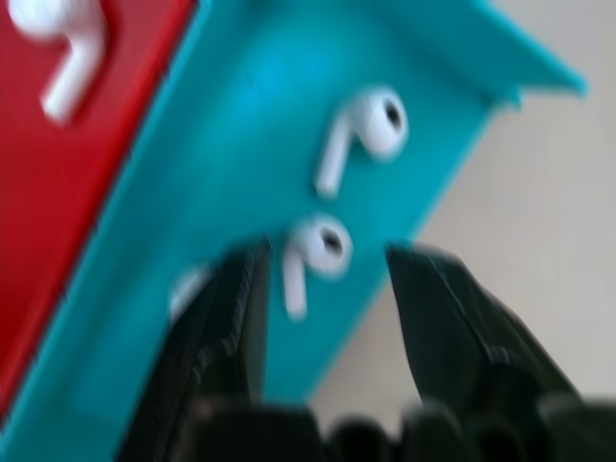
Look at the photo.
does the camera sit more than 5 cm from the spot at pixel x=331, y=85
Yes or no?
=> Yes.
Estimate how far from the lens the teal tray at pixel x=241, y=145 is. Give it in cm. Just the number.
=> 11.3
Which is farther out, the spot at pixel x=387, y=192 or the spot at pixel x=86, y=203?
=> spot at pixel x=387, y=192
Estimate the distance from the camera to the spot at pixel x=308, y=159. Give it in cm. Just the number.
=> 11.5
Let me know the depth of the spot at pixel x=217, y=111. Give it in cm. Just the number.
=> 10.9
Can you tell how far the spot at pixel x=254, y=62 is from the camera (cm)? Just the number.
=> 10.6
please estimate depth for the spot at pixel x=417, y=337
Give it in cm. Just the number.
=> 8.2
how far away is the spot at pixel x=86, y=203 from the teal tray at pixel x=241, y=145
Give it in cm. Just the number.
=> 4.8
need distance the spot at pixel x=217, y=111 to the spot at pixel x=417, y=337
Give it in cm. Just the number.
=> 8.1
